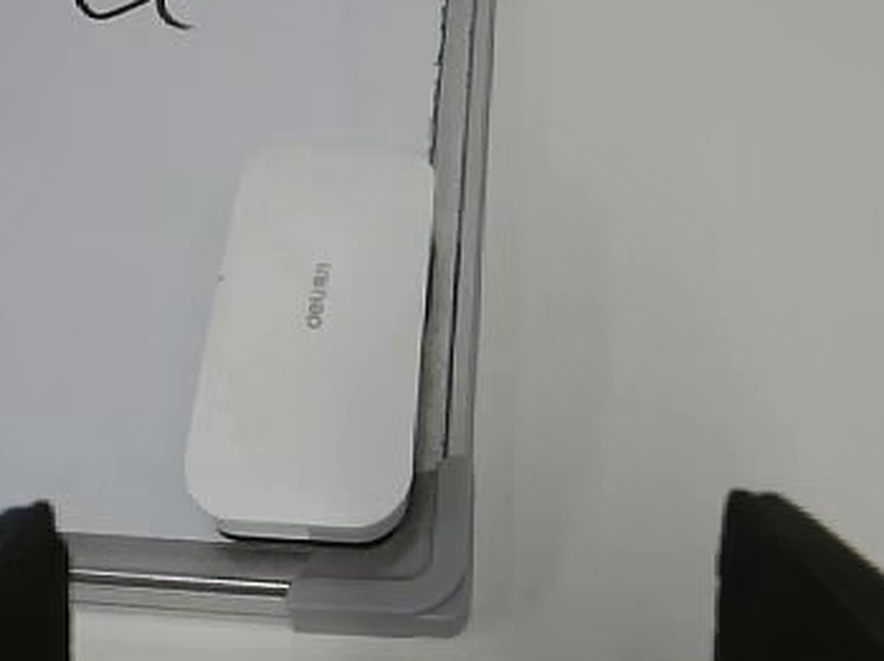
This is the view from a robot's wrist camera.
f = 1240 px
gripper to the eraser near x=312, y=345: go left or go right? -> left
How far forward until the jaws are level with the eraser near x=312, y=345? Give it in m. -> 0.218 m
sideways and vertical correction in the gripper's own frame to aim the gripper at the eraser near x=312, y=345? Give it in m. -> left 0.017 m and down 0.077 m
